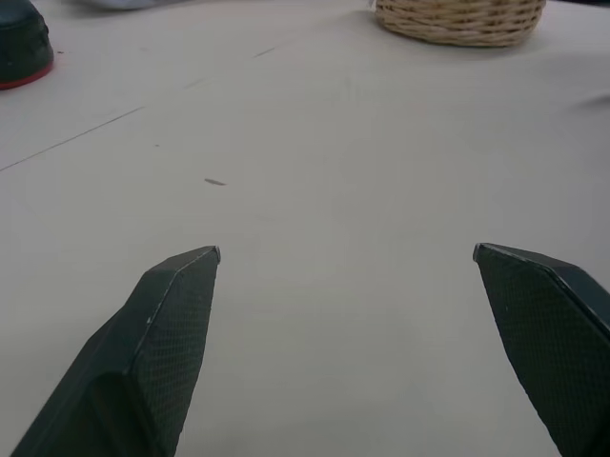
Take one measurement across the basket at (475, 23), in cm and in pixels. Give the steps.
Real size: about 17.1 cm
Edge pixels: (378, 23), (537, 23)
Apparent size = 537 - 378 = 159 px
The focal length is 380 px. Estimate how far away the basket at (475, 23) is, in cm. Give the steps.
Distance = focal length * real size / apparent size = 380 * 17.1 / 159 = 40.9 cm
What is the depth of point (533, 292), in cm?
7.7
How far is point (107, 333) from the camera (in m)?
0.061
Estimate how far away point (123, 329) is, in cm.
6.1
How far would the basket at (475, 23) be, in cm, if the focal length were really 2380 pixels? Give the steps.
Distance = focal length * real size / apparent size = 2380 * 17.1 / 159 = 256.0 cm
